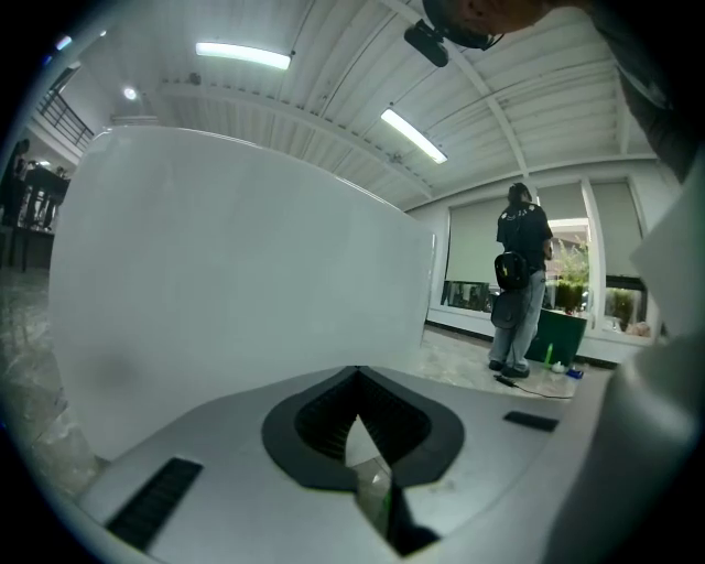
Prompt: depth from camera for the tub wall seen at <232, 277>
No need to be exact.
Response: The tub wall seen at <232, 277> sits about 17 cm away.

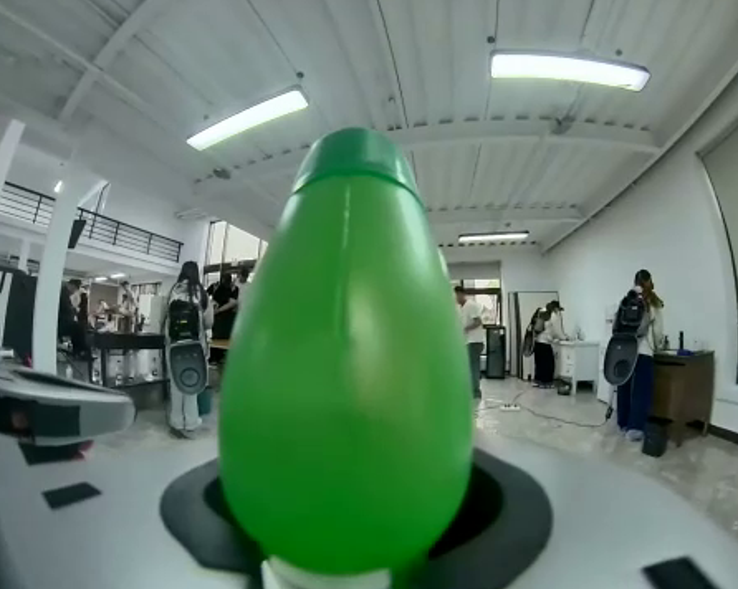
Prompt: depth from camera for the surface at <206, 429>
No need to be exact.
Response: The surface at <206, 429> sits about 203 cm away.

